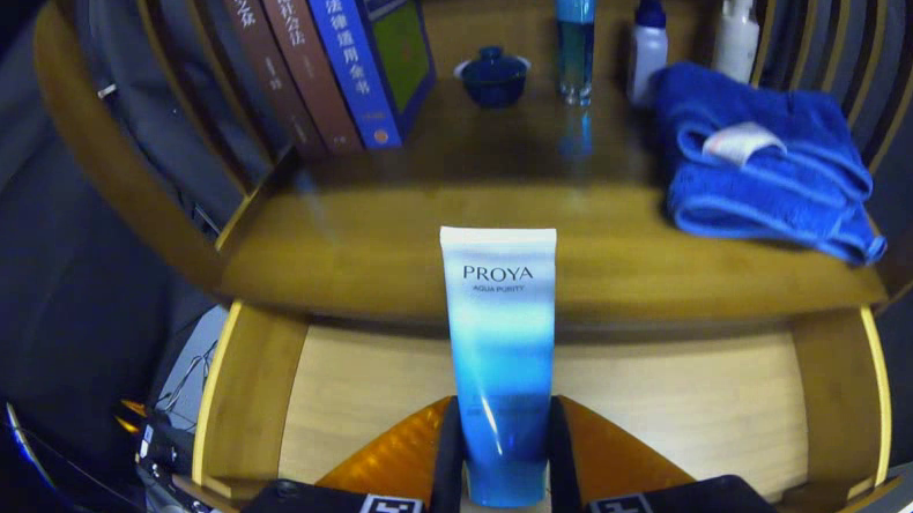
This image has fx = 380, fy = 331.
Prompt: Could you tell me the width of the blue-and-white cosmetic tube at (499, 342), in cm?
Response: roughly 3.6 cm

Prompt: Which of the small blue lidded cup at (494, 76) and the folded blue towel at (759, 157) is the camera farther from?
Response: the small blue lidded cup

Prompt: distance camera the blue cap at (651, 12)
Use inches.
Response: roughly 9.6 in

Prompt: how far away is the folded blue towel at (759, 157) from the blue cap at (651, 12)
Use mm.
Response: roughly 182 mm

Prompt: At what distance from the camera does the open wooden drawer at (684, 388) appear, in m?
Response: roughly 0.271 m

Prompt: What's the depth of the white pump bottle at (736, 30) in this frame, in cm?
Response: roughly 24.3 cm

